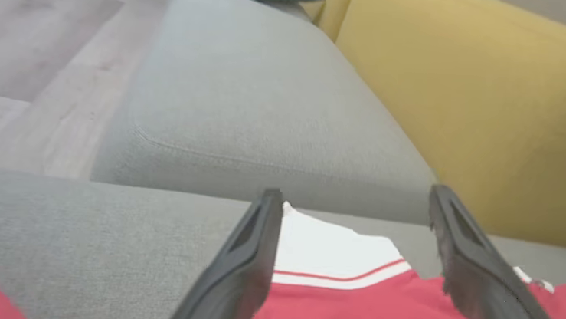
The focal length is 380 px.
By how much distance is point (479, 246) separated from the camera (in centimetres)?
7.6

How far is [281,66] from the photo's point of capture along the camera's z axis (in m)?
0.824

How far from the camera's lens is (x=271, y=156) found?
0.562 metres

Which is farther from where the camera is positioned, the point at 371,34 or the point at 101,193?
the point at 371,34

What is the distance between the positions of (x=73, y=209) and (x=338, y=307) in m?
0.230

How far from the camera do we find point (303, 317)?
27.6 cm

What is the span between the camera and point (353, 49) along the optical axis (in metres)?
1.332

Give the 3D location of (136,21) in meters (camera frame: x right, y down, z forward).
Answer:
(-0.685, -0.661, 1.938)

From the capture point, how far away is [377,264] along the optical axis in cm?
34.5

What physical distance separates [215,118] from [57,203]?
0.876 feet

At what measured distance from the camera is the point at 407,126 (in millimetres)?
893

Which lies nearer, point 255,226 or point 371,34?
point 255,226

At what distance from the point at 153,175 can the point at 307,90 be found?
355 millimetres

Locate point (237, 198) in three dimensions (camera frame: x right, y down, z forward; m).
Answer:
(-0.060, 0.055, 0.543)

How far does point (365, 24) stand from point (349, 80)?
0.412 metres

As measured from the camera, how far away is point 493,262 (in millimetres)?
70

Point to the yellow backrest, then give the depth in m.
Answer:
(498, 80), 0.641 m

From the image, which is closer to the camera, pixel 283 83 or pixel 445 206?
pixel 445 206
